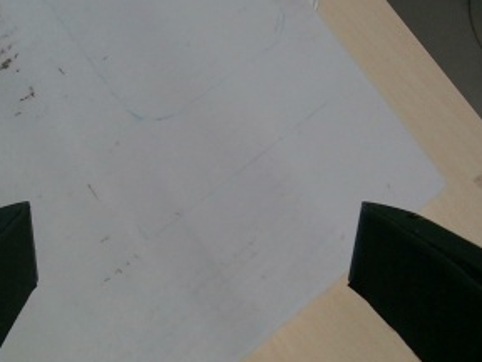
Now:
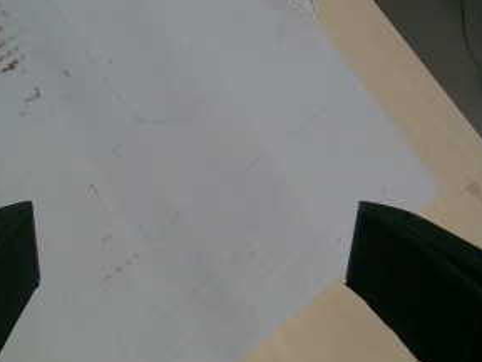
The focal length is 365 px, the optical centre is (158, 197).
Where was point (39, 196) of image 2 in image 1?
[36, 197]
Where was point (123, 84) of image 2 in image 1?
[119, 81]
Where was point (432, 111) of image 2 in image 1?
[438, 102]
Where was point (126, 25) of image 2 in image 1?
[121, 20]
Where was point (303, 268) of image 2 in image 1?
[306, 266]
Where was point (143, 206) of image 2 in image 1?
[141, 206]
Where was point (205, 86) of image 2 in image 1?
[203, 81]
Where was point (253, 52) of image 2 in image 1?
[252, 45]
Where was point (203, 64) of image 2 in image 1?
[201, 59]
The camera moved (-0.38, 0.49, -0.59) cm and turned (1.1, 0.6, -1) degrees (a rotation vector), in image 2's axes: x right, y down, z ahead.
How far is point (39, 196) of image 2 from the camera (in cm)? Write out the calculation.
Same point in image 1: (36, 197)
Lens distortion: small
Without the rotation = (36, 197) rotated by (-1.1, -0.6, 1) degrees = (32, 202)
Shift in x = 32 - 39 = -7 px, too small to triangulate
Estimated depth ≈ 29.7 cm
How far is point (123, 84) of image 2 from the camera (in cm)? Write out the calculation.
Same point in image 1: (119, 81)
Lens distortion: small
Without the rotation = (119, 81) rotated by (-1.1, -0.6, 1) degrees = (117, 88)
Shift in x = 117 - 123 = -6 px, too small to triangulate
Estimated depth ≈ 31.9 cm
